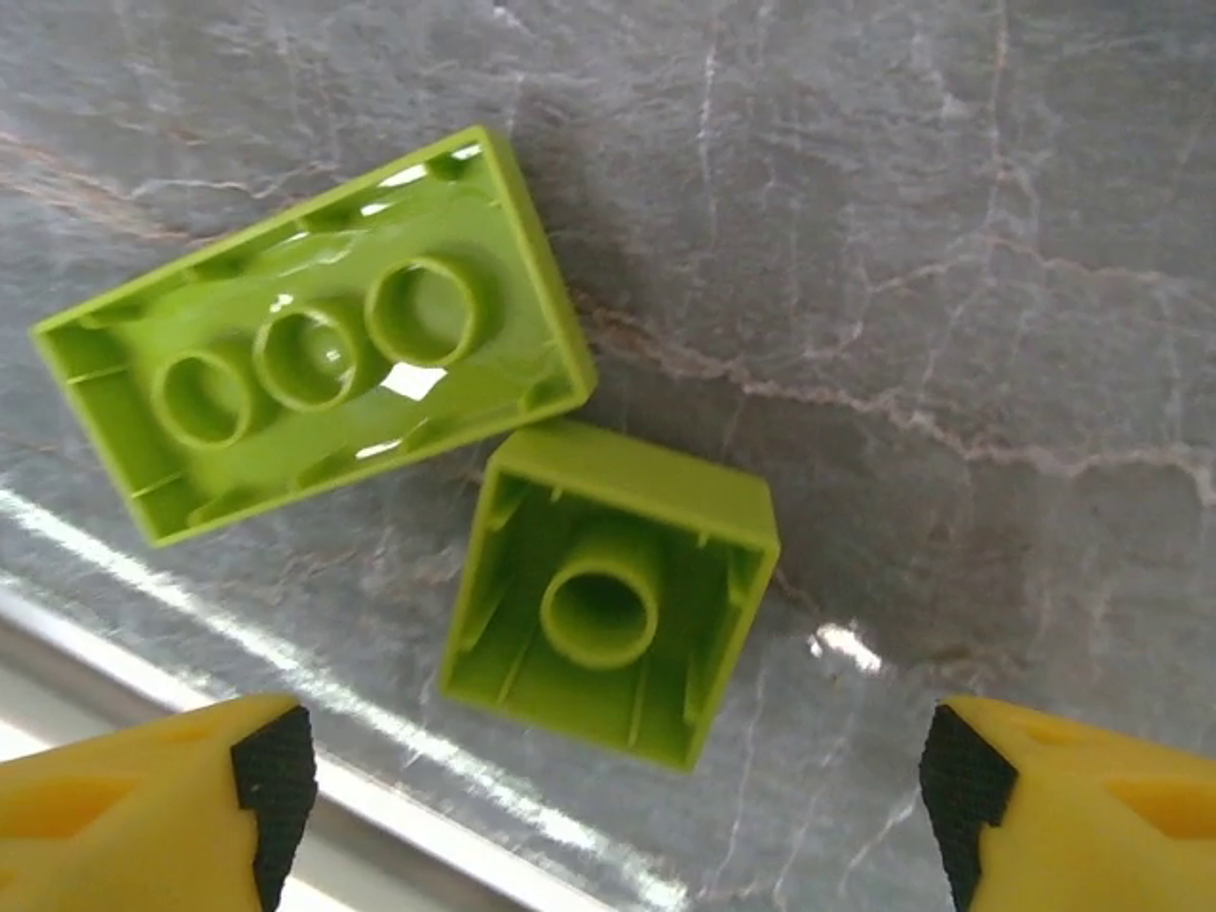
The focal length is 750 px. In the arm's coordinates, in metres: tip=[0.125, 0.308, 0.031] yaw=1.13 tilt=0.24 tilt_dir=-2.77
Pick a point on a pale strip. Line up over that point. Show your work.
Pale strip: pixel (361, 842)
Going straight down, the gripper lands at: (618, 729)
Offset right in the picture ≈ -0.048 m
Offset up in the picture ≈ -0.044 m
Picture right, in the arm's axes = (cos(yaw), sin(yaw)) = (cos(1.13), sin(1.13)) = (0.427, 0.904)
Picture up, in the arm's axes = (-sin(yaw), cos(yaw)) = (-0.904, 0.427)
Move = offset right · picture right + offset up · picture up = -0.048 · (0.427, 0.904) + (-0.044) · (-0.904, 0.427) = (0.019, -0.062) m
New position = tip + move = (0.125, 0.308) + (0.019, -0.062) = (0.144, 0.246) m
Length of the move = √(0.019² + (-0.062)²) = 0.065 m
Lined up already (within 0.02 m)? 0.065 ≥ 0.02, so no
